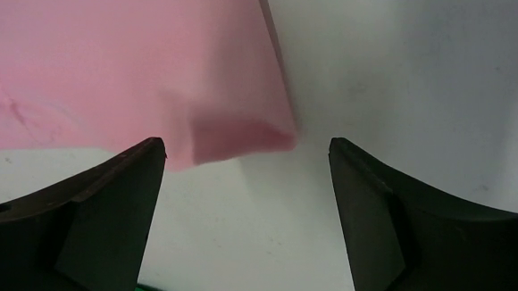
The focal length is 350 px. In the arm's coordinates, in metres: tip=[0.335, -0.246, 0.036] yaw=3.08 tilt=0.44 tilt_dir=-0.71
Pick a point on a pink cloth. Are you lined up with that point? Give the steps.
Pink cloth: pixel (106, 13)
Going straight down, the gripper lands at: (272, 101)
Offset right in the image: about -0.090 m
Offset up in the image: about 0.036 m
Image right, in the arm's axes = (cos(yaw), sin(yaw)) = (cos(3.08), sin(3.08)) = (-0.998, 0.062)
Image up, in the arm's axes = (-sin(yaw), cos(yaw)) = (-0.062, -0.998)
Move = offset right * image right + offset up * image up = -0.090 * (-0.998, 0.062) + 0.036 * (-0.062, -0.998) = (0.088, -0.042) m
Target = tip + move = (0.335, -0.246) + (0.088, -0.042) = (0.423, -0.288) m
Distance to move = sqrt(0.088^2 + (-0.042)^2) = 0.098 m
Lined up (within 0.02 m)? 0.098 >= 0.02, so no
